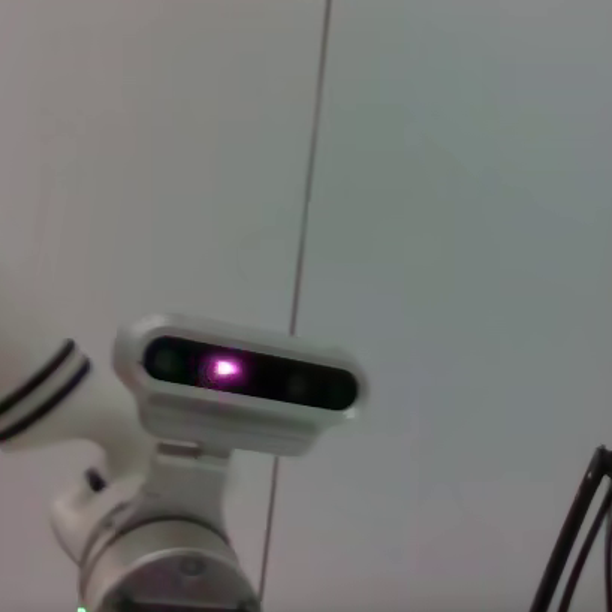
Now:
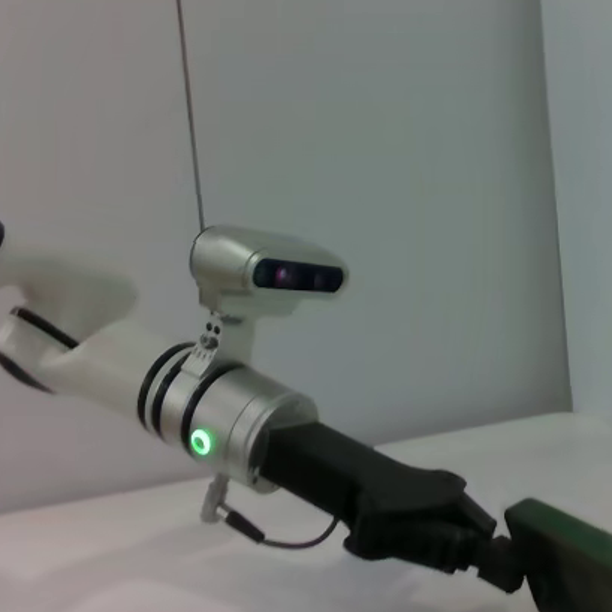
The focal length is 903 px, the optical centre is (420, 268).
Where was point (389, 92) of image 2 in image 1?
[515, 252]
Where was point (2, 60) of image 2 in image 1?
[123, 164]
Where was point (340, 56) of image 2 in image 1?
[468, 207]
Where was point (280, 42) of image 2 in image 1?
[407, 185]
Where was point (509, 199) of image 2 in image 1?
out of view
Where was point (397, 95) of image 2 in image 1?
[523, 256]
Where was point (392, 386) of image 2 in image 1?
[458, 574]
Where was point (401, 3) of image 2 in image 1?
[546, 162]
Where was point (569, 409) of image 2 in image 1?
out of view
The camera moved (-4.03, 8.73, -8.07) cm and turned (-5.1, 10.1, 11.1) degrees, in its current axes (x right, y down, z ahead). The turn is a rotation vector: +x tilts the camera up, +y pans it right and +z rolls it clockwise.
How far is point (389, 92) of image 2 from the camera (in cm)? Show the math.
Same point in image 1: (515, 252)
Lens distortion: small
Corrected for the turn = (515, 252) rotated by (5.1, -10.1, -11.1) degrees = (344, 169)
Shift in y = 169 − 92 = 77 px
Pixels from centre = 169 − 268 = -99 px
Depth = (focal length × move down − pixels from centre × move ahead) / shift = (903 × 8.73 − (-99) × (-8.07)) / 77 = (7883.19 − 798.93) / 77 = 7084.26 / 77 = 92.0 cm
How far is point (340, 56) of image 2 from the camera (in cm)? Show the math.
Same point in image 1: (468, 207)
Lens distortion: small
Corrected for the turn = (468, 207) rotated by (5.1, -10.1, -11.1) degrees = (288, 132)
Shift in y = 132 − 56 = 76 px
Pixels from centre = 132 − 268 = -136 px
Depth = (focal length × move down − pixels from centre × move ahead) / shift = (903 × 8.73 − (-136) × (-8.07)) / 76 = (7883.19 − 1097.52) / 76 = 6785.67 / 76 = 89.3 cm
